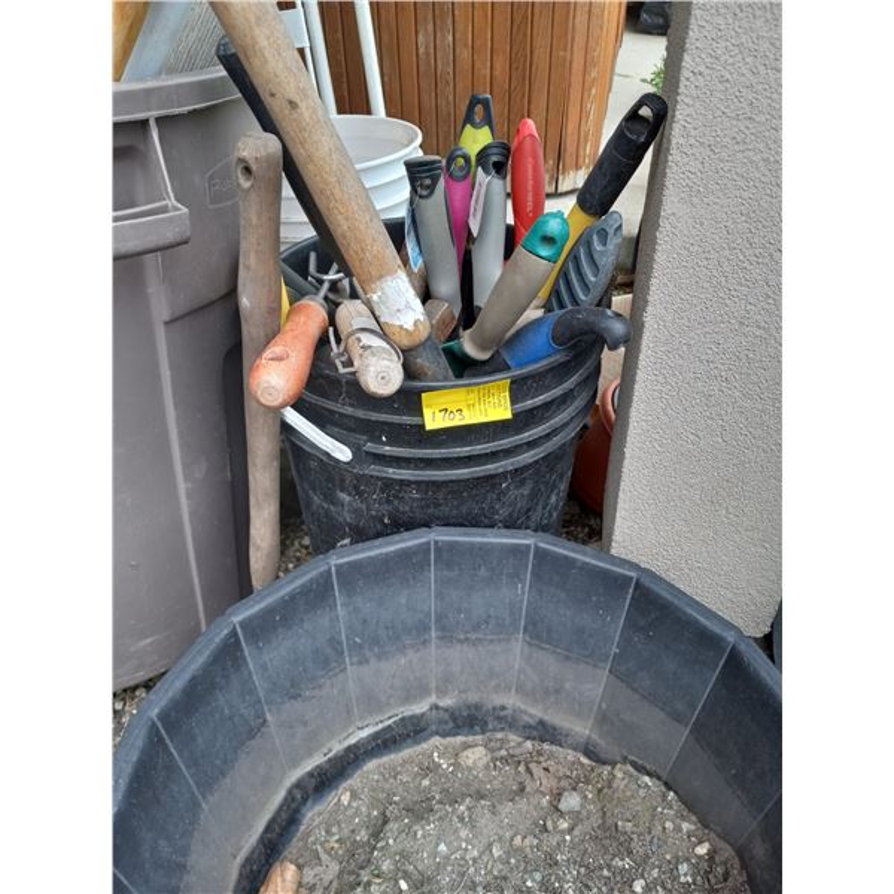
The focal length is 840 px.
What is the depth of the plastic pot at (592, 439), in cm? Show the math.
Opposite edges: (617, 379), (596, 515)
Physical span across the view ≈ 22.5 cm
Span in the image = √((617 − 596)² + (515 − 379)²) = 138 px
Distance from the camera = focal length × physical span / span in the image = 840 × 22.5 / 138 = 137.0 cm
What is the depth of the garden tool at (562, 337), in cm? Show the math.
Opposite edges: (476, 365), (630, 332)
Physical span across the view ≈ 16.3 cm
Span in the image = √((630 − 476)² + (365 − 332)²) = 157 px
Distance from the camera = focal length × physical span / span in the image = 840 × 16.3 / 157 = 87.2 cm
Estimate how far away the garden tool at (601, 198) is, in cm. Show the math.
Opposite edges: (660, 95), (535, 303)
Physical span across the view ≈ 26.8 cm
Span in the image = √((660 − 535)² + (303 − 95)²) = 243 px
Distance from the camera = focal length × physical span / span in the image = 840 × 26.8 / 243 = 92.6 cm
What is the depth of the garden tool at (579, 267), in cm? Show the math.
Opposite edges: (611, 211), (576, 307)
Physical span across the view ≈ 11.0 cm
Span in the image = √((611 − 576)² + (307 − 211)²) = 102 px
Distance from the camera = focal length × physical span / span in the image = 840 × 11.0 / 102 = 90.6 cm
